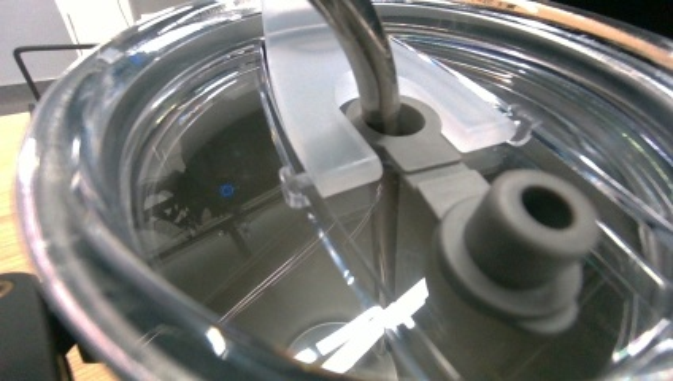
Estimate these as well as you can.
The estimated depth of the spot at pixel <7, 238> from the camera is 10.6 inches.
